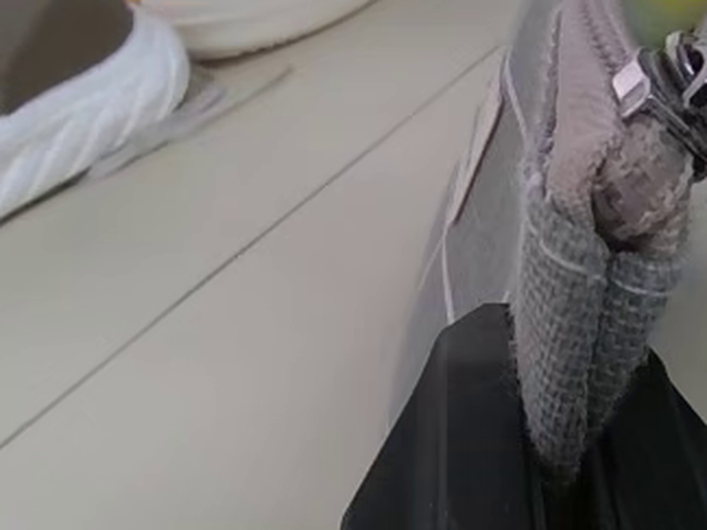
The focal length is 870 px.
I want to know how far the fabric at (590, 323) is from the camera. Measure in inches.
2.5 inches
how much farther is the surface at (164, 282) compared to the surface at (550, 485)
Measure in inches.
9.3 inches
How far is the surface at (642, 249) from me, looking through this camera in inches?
2.4 inches
